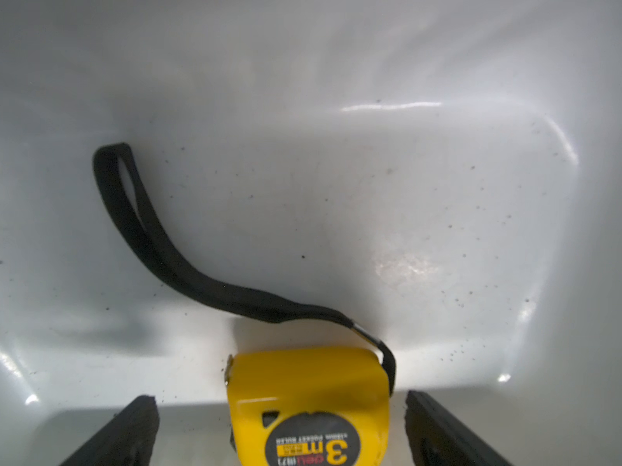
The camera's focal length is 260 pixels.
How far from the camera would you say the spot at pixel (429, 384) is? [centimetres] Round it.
12 centimeters.
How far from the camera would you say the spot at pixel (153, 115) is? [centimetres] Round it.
7 centimeters.
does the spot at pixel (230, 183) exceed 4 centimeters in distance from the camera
Yes.
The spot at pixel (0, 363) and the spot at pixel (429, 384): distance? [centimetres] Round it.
18 centimeters.
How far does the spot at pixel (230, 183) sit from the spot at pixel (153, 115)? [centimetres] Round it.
3 centimeters.
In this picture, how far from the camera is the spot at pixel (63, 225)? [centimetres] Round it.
8 centimeters.
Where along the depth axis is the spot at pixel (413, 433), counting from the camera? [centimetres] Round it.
9 centimeters.
